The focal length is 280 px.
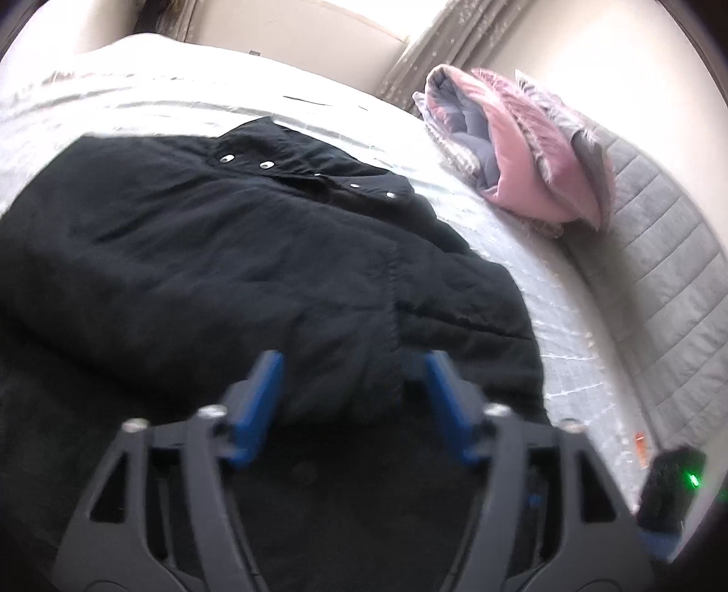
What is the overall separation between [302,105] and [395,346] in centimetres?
62.6

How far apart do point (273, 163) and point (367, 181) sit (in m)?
0.123

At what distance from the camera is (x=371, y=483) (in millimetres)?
148

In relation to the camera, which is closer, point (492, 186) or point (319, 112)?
point (319, 112)

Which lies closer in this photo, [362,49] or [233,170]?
[233,170]

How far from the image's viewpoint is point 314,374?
0.529 ft

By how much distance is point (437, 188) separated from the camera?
1.907ft

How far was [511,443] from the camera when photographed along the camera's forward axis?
0.056 meters

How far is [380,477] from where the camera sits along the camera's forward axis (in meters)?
0.153

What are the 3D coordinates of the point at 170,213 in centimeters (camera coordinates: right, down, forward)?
(-15.7, -6.4, 19.5)

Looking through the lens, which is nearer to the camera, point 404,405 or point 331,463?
point 331,463

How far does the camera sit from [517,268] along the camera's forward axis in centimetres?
52.9

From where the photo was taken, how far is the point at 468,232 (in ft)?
1.671

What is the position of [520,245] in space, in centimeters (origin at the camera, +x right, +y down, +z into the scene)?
(44.1, -11.2, 63.7)

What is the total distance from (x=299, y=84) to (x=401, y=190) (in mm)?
673

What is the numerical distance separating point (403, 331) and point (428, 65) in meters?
2.297

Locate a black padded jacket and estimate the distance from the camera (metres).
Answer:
[219, 255], 0.191 metres

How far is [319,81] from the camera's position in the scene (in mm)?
839
